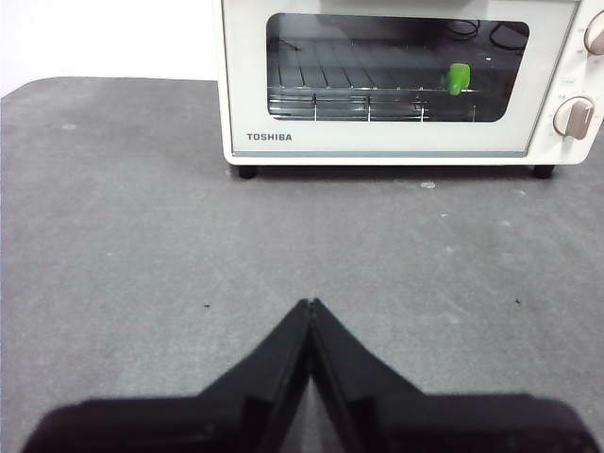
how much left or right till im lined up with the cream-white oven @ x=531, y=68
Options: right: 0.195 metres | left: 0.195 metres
right: 0.195 metres
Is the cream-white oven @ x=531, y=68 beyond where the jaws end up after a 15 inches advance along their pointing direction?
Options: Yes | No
No
